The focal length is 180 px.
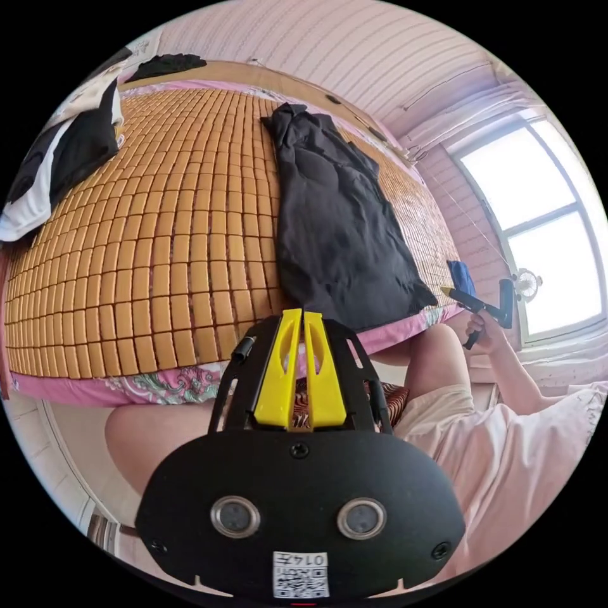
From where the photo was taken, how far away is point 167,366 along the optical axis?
157mm

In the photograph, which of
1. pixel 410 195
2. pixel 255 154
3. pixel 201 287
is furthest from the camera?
pixel 410 195

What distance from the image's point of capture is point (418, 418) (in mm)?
269

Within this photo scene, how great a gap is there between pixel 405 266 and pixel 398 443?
0.482 metres

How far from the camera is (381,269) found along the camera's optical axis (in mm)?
371

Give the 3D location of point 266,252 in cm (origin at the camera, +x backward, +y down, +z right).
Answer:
(-24.6, -8.4, -5.7)

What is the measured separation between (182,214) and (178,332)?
0.159 m

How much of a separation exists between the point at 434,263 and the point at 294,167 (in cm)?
62.3

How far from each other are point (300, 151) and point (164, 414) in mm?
555

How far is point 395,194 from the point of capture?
1.809 feet

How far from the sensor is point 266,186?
264 millimetres

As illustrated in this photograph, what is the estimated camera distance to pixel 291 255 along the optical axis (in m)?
0.258

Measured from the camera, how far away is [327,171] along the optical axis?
0.340 m

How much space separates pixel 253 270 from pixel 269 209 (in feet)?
0.371

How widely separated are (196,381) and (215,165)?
339 mm

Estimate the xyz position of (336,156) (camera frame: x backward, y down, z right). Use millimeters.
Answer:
(-405, -452, 90)

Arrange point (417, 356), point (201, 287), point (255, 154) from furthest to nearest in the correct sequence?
point (417, 356)
point (255, 154)
point (201, 287)

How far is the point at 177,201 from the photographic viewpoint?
186 millimetres

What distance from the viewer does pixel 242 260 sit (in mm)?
225

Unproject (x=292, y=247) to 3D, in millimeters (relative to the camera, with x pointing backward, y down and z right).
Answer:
(-261, -95, -21)

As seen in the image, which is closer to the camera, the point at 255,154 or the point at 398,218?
the point at 255,154

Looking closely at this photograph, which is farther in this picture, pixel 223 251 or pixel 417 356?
pixel 417 356
